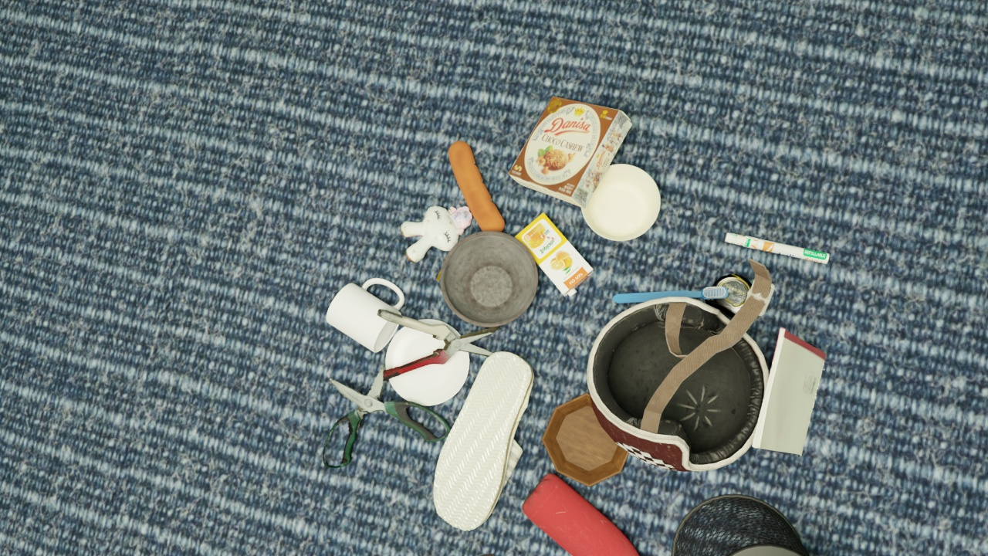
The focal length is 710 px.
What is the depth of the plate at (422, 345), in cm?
111.5
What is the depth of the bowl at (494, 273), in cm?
108.0
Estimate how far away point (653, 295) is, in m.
1.043
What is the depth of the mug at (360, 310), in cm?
111.5
